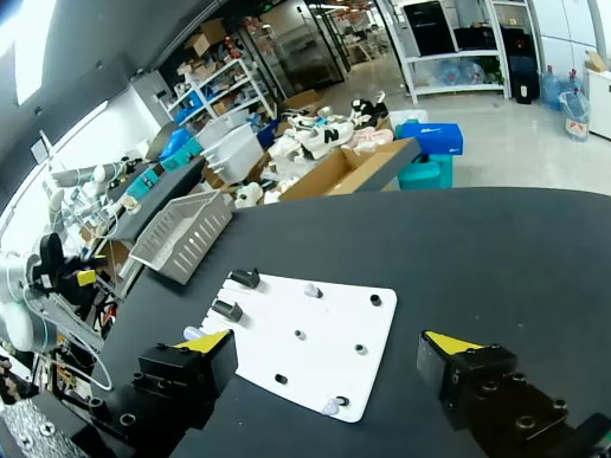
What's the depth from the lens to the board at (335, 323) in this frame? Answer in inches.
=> Its depth is about 10.9 in.
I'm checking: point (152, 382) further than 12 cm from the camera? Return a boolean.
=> False
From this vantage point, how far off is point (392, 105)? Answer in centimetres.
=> Approximately 268.5 cm.
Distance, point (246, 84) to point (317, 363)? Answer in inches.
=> About 153.0 in, straight-line.
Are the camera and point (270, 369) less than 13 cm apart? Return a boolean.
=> False
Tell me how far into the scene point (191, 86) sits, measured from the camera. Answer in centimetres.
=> It's about 358.7 cm away.
